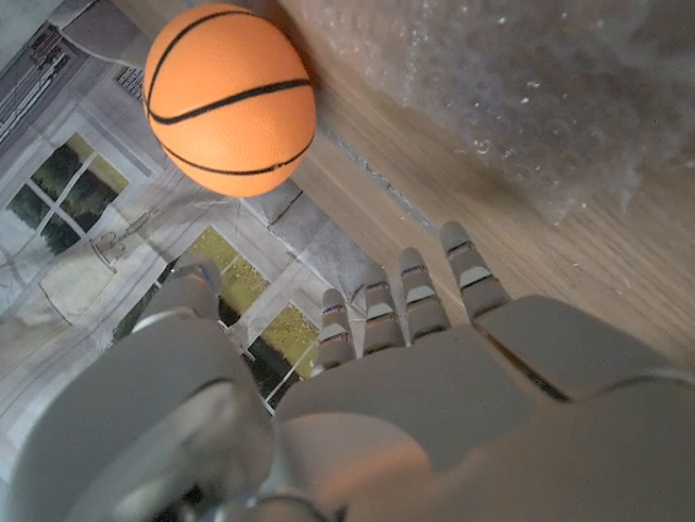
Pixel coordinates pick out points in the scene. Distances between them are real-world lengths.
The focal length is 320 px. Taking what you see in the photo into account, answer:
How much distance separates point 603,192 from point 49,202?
2.707 feet

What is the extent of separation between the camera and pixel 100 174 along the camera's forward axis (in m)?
0.60

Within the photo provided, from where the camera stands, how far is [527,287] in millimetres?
231

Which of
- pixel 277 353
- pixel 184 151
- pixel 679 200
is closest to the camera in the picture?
pixel 679 200

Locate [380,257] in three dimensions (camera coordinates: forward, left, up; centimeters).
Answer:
(50.1, -5.0, 0.5)

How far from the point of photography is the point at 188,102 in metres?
0.19

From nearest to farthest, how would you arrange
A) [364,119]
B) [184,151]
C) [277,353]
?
[184,151] < [364,119] < [277,353]

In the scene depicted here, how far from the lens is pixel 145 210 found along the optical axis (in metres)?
0.59

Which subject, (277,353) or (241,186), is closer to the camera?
(241,186)

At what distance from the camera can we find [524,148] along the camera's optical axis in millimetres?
146

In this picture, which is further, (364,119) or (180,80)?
(364,119)

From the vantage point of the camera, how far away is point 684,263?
0.13 m

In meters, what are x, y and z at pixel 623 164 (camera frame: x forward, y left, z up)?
(0.120, -0.099, 0.032)

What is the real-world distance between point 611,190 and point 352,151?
20.0 centimetres

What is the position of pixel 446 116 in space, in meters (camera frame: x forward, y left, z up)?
(0.170, -0.051, 0.068)

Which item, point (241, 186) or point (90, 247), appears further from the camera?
point (90, 247)

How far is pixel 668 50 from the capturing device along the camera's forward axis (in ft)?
0.29

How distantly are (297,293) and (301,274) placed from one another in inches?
1.21

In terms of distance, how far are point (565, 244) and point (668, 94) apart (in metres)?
0.09

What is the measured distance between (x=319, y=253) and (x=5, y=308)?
0.56 meters

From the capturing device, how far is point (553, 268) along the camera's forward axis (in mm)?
193

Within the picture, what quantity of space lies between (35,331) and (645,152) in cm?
75.4

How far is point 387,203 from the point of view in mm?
319
